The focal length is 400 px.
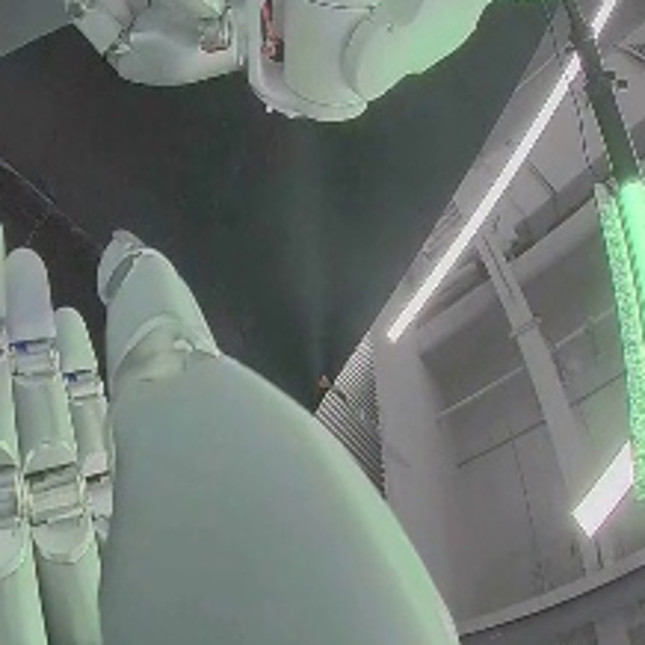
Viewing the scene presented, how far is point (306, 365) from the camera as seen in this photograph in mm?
1407

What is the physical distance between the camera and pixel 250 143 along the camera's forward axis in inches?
40.44

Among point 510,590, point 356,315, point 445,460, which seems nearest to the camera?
point 356,315

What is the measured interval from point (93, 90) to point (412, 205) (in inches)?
38.72

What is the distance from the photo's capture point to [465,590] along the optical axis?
232.9cm

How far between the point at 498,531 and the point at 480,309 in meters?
1.364

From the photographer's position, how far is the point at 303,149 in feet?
3.608

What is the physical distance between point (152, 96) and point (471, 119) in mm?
1009

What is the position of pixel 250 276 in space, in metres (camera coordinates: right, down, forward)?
(-0.209, -0.110, 1.176)

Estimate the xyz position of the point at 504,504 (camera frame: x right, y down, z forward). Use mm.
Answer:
(1267, 897, 2523)

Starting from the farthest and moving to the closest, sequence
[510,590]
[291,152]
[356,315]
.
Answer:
[510,590], [356,315], [291,152]

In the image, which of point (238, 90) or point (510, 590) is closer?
point (238, 90)

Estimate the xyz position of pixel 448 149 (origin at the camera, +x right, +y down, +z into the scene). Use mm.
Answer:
(432, -455, 1316)

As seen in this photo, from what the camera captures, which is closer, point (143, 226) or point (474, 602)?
point (143, 226)

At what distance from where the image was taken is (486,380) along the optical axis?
292.1cm

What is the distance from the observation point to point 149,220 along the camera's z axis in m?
0.977

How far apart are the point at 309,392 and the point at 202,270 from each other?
53.2cm

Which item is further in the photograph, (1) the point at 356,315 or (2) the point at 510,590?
(2) the point at 510,590

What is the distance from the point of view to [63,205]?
2.787 feet

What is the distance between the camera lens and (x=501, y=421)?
278.7 cm

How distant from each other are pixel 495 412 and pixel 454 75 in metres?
2.121

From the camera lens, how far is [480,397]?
2.932 m

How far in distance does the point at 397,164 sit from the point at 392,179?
0.041 m
